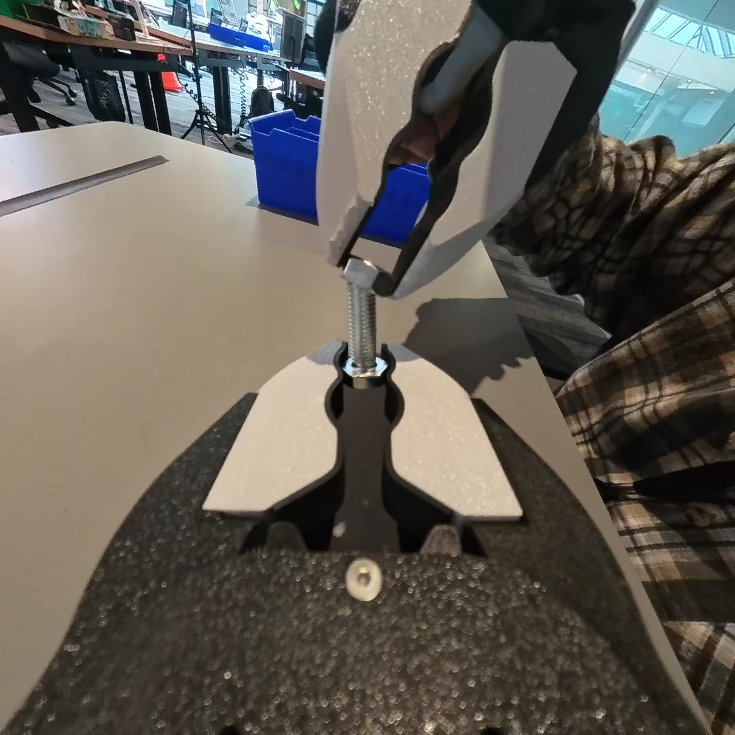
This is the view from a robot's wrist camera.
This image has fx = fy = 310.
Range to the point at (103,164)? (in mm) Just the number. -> 450
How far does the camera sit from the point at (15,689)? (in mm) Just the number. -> 112
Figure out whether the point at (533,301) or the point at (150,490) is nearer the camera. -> point at (150,490)
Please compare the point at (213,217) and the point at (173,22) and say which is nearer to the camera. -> point at (213,217)
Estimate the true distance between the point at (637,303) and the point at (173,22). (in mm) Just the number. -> 6668
